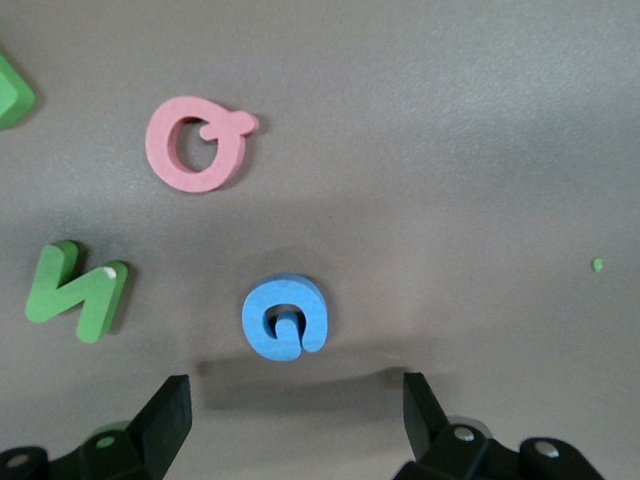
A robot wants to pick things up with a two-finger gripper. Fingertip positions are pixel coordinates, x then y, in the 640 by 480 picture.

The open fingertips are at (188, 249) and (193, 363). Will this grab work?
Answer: No

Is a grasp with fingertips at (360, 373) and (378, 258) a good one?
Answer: No

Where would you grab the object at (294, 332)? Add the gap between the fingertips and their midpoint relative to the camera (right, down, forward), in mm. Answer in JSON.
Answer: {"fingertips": [[219, 288], [356, 338]], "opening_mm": 55, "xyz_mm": [-13, 27, 145]}

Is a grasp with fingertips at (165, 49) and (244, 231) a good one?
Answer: Yes

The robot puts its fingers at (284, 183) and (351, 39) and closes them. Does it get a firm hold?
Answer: No

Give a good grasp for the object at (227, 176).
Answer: [[195, 222], [210, 69]]

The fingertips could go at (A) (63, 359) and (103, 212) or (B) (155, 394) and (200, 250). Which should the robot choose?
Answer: A

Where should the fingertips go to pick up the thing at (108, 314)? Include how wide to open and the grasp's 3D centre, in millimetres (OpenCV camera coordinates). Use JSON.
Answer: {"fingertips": [[17, 262], [145, 316]], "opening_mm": 53, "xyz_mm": [-93, 19, 148]}

